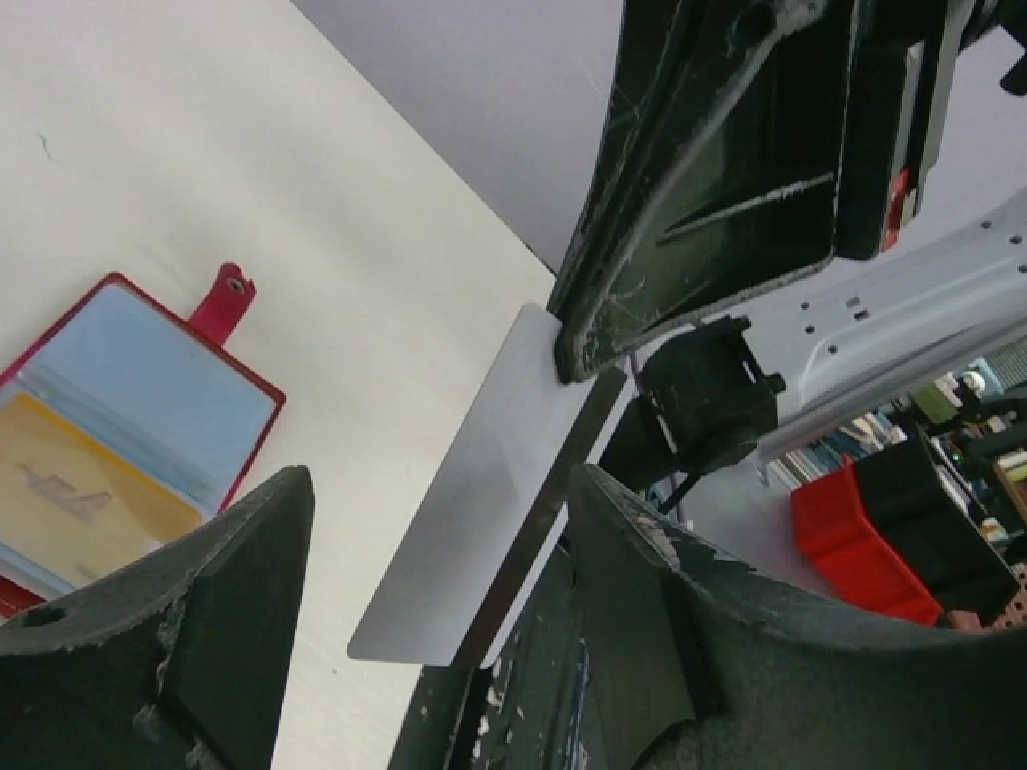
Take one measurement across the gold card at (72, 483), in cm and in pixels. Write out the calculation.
True size: about 5.1 cm
Endpoints: (24, 556), (100, 443)
Size in the image = sqrt((100 - 24)^2 + (556 - 443)^2) = 136 px
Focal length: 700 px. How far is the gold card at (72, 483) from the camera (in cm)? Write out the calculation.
Distance from the camera = focal length * true size / size in the image = 700 * 5.1 / 136 = 26.2 cm
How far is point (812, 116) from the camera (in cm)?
16.0
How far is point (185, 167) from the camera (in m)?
0.408
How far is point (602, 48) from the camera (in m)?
0.648
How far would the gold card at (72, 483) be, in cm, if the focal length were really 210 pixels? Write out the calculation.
Distance from the camera = focal length * true size / size in the image = 210 * 5.1 / 136 = 7.9 cm
